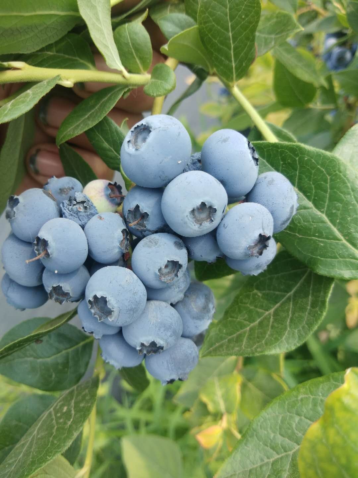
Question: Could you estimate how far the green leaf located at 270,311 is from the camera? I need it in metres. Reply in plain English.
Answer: Approximately 0.174 m.

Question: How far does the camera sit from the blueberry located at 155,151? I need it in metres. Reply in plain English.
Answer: About 0.139 m.

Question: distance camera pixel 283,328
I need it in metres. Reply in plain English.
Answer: It's roughly 0.169 m from the lens.

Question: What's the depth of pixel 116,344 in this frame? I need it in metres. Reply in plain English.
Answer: About 0.156 m from the camera.

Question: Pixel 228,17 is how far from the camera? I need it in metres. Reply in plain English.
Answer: Maybe 0.165 m.

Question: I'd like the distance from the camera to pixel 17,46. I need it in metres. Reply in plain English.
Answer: It's 0.167 m away.

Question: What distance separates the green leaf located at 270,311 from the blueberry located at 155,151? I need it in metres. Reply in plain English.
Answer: They're about 0.064 m apart.

